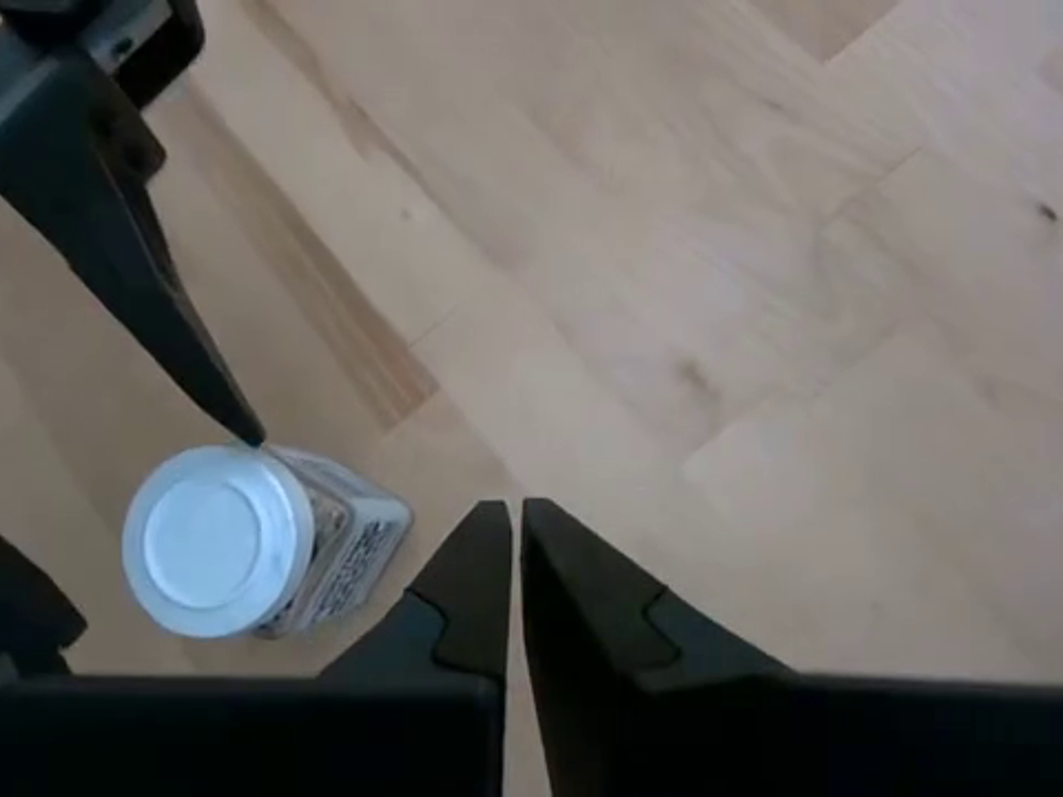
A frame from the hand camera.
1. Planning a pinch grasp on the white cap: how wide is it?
4.7 centimetres
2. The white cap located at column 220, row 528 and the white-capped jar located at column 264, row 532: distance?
1.1 centimetres
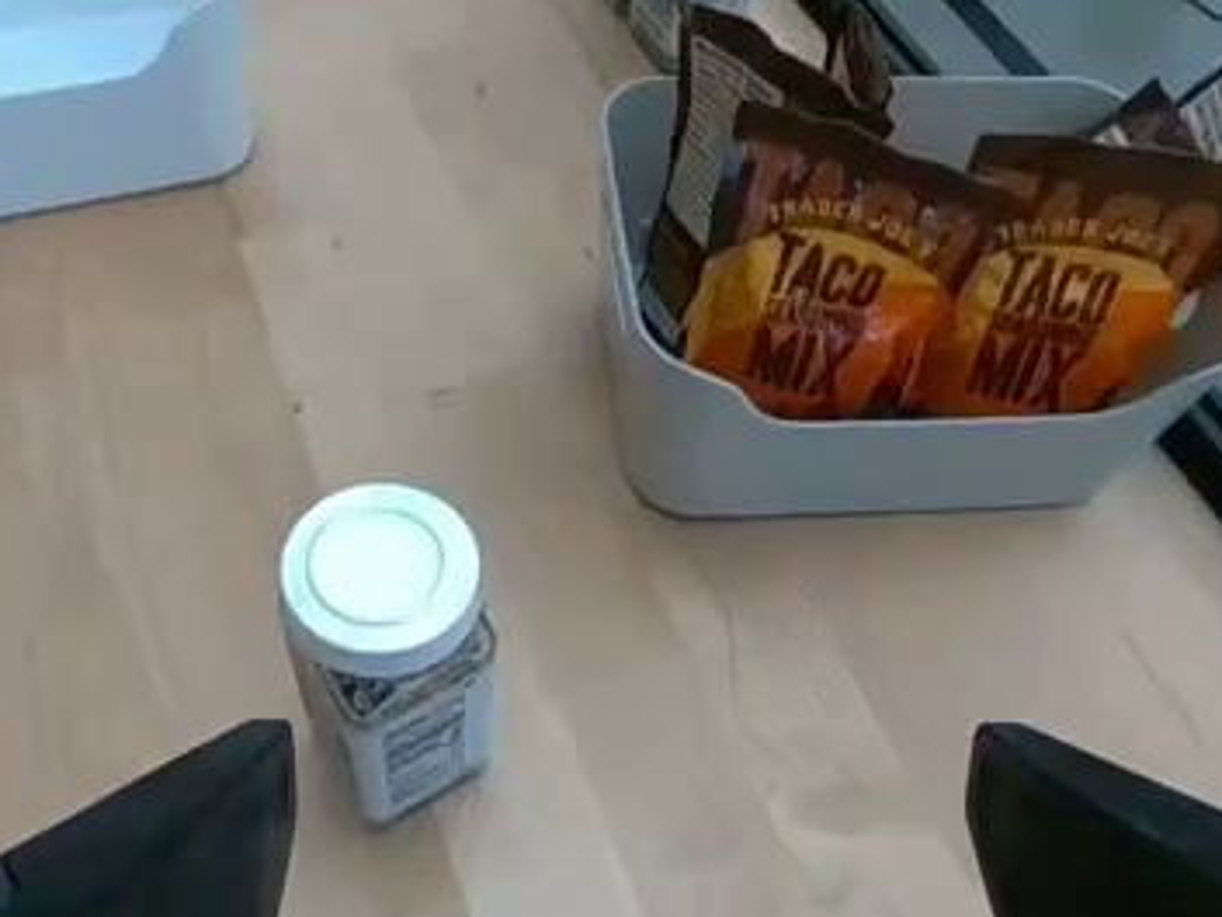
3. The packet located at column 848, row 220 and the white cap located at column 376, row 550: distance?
17.7 centimetres
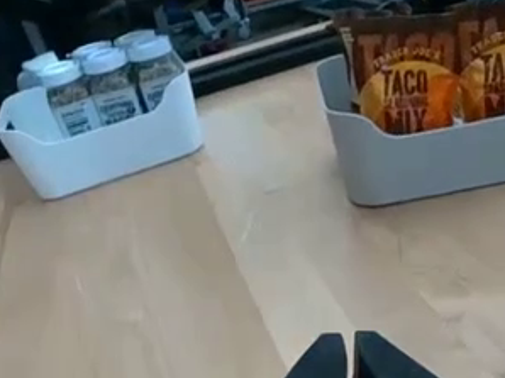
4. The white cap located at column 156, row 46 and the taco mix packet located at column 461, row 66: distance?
30.4 centimetres
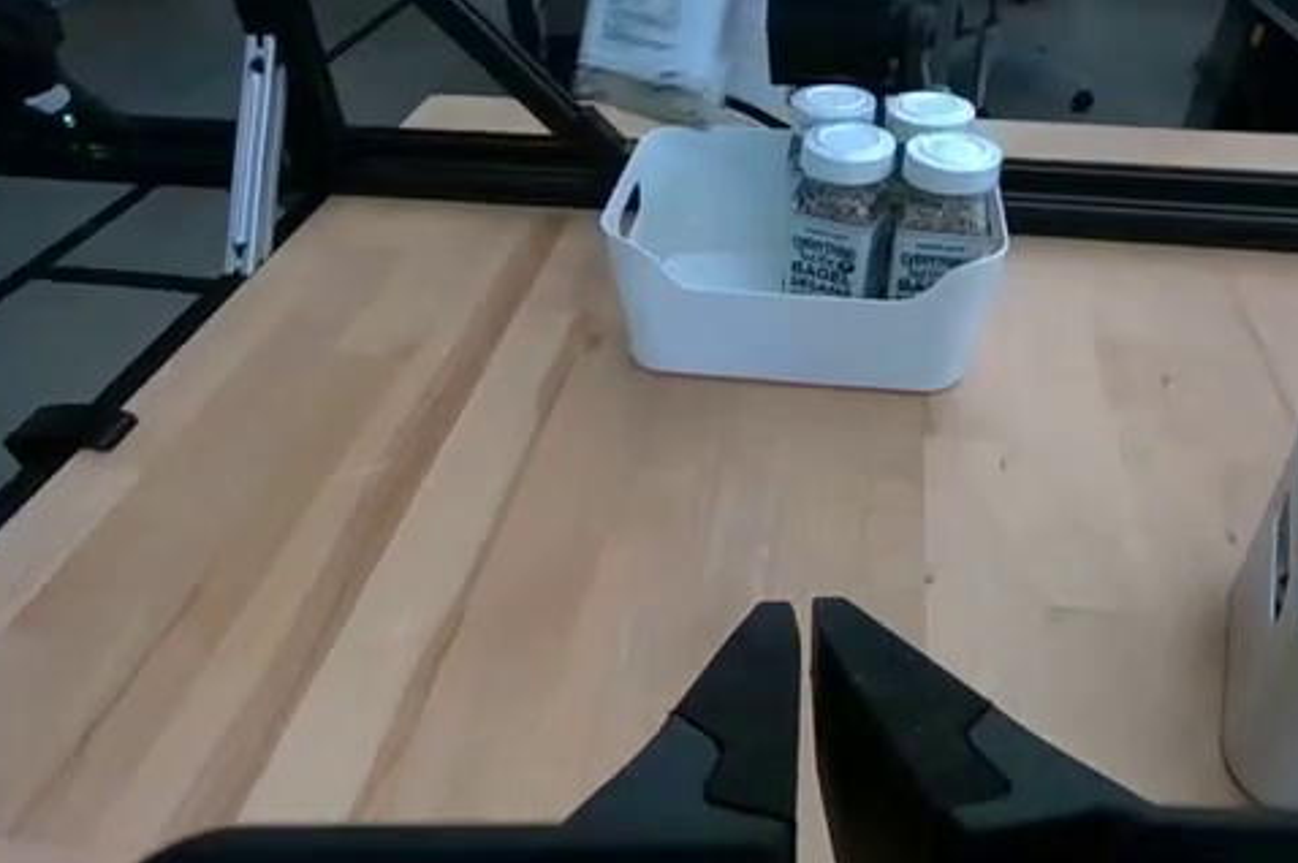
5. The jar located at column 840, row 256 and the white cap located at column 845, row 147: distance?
5.1 centimetres
